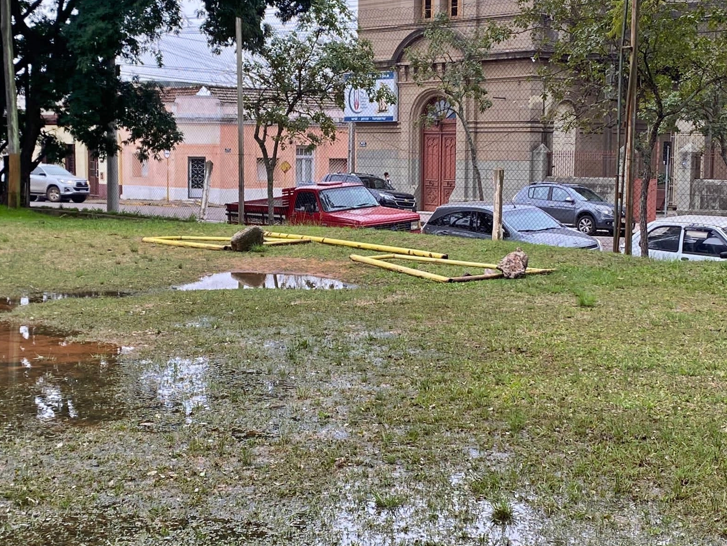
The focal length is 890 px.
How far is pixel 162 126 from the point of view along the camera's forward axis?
16.9 meters

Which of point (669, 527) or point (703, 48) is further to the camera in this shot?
point (703, 48)

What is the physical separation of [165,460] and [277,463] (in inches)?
19.8

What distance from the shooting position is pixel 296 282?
1022 centimetres

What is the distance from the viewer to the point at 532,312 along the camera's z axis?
7.83m

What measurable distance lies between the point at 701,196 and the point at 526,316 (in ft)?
22.6

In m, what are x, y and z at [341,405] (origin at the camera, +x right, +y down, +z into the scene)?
(-0.13, 0.75, 5.04)

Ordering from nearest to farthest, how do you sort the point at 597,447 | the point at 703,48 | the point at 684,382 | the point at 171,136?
the point at 597,447
the point at 684,382
the point at 703,48
the point at 171,136

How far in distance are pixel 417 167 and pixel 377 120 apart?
2.04m

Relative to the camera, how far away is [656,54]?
12.2m

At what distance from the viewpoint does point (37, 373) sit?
4.82 feet

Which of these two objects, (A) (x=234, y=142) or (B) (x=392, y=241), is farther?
(A) (x=234, y=142)

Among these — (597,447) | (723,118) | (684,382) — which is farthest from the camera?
(684,382)

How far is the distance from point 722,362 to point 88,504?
14.0 feet

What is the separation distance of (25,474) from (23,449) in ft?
0.86

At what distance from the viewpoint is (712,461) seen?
13.2 ft

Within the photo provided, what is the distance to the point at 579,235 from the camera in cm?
1426

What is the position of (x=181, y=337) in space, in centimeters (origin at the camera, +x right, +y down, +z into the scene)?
(-134, 48, 653)

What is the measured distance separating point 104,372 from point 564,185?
19695 mm

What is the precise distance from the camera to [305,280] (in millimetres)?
10342

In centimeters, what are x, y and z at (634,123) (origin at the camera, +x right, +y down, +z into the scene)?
(315, -173, 1031)

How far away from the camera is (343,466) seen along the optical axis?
13.4ft
